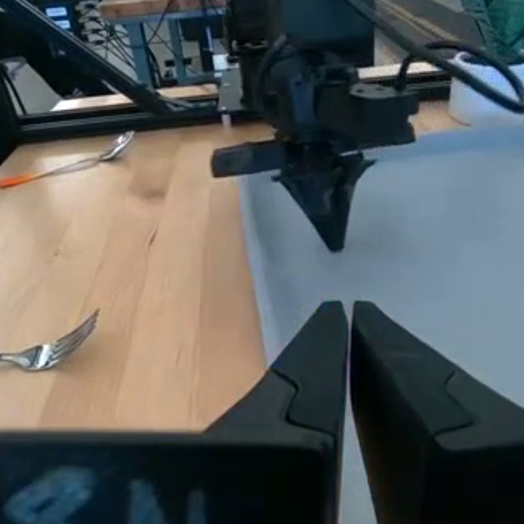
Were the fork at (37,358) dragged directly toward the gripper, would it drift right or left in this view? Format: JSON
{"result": "right"}
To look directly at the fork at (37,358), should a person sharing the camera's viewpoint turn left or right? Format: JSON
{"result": "left"}
